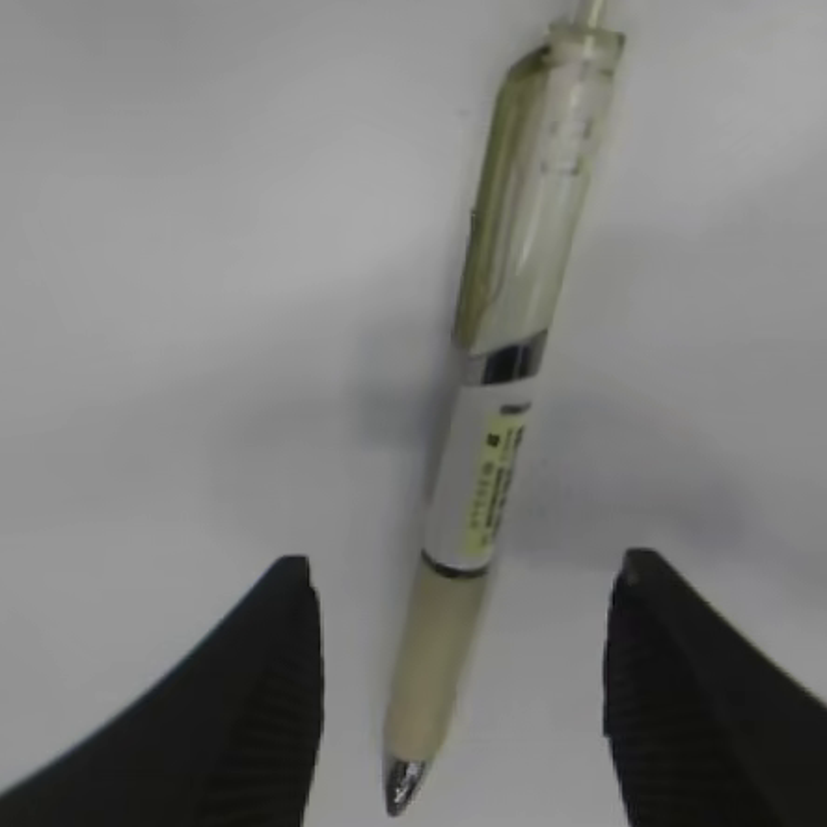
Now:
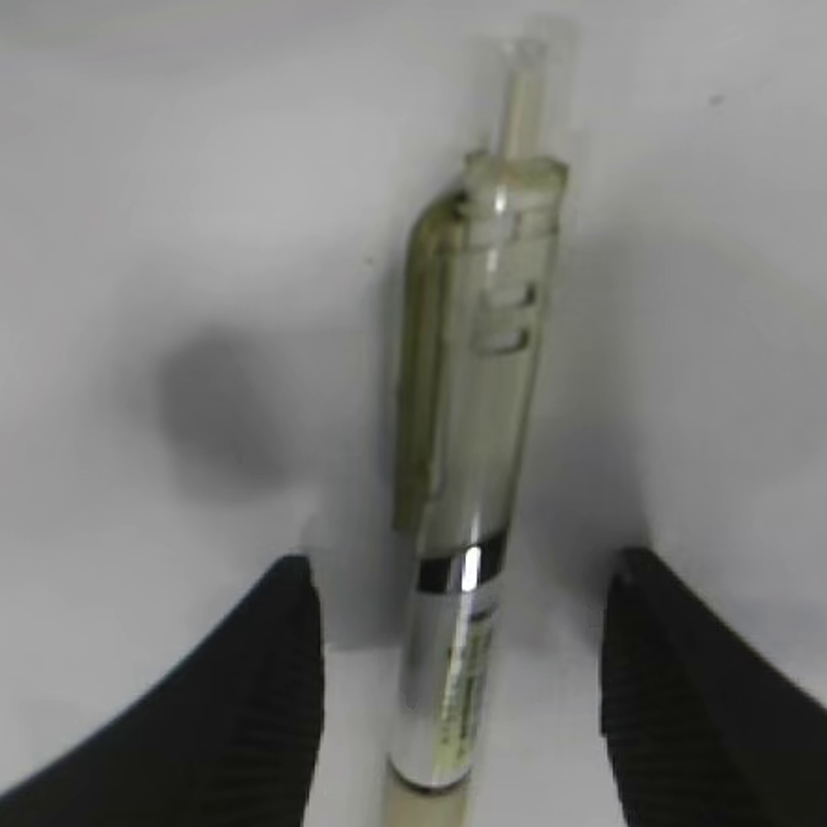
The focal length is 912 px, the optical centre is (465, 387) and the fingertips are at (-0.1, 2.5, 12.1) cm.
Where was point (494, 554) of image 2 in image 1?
[532, 357]
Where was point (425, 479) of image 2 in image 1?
[485, 287]
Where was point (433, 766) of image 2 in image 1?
[460, 548]
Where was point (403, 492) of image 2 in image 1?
[463, 313]
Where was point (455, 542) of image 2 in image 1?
[505, 337]
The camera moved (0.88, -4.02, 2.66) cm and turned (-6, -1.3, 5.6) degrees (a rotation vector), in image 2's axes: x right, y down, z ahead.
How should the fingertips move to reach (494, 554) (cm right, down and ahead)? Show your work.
Same point in image 1: (532, 357)
Lens distortion: small
With the camera's turn undone = (532, 357) rotated by (6, 1.3, -5.6) degrees = (546, 253)
Disparity in y = 253 - 554 = -301 px
Pixels from centre = 253 - 387 = -134 px
Depth = (focal length · move down - pixels from centre · move ahead) / disparity = (912 · (-4.02) - (-134) · 2.66) / (-301) = (-3666.24 - (-356.44)) / (-301) = -3309.8 / (-301) = 11.0 cm
Right of the camera = (x - centre x) · depth / focal length = (494 - 465) · 11.0 / 912 = 0.3 cm
Down from the camera = (y - centre y) · depth / focal length = (554 - 387) · 11.0 / 912 = 2.0 cm
Offset = (right, down, depth) - fingertips = (0.3, 2.0, 11.0) - (-0.1, 2.5, 12.1) = (0.4, -0.5, -1.1) cm
Would closing now pinch that exact spot? yes
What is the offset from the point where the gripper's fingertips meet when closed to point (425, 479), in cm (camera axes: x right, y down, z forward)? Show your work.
Same point in image 1: (485, 287)
Lens distortion: small
With the camera's turn undone = (485, 287) rotated by (6, 1.3, -5.6) degrees = (491, 186)
Disparity in y = 186 - 479 = -293 px
Pixels from centre = 186 - 387 = -201 px
Depth = (focal length · move down - pixels from centre · move ahead) / disparity = (912 · (-4.02) - (-201) · 2.66) / (-293) = (-3666.24 - (-534.66)) / (-293) = -3131.58 / (-293) = 10.7 cm
Right of the camera = (x - centre x) · depth / focal length = (425 - 465) · 10.7 / 912 = -0.5 cm
Down from the camera = (y - centre y) · depth / focal length = (479 - 387) · 10.7 / 912 = 1.1 cm
Offset = (right, down, depth) - fingertips = (-0.5, 1.1, 10.7) - (-0.1, 2.5, 12.1) = (-0.4, -1.4, -1.4) cm
Would closing now pinch that exact spot? no
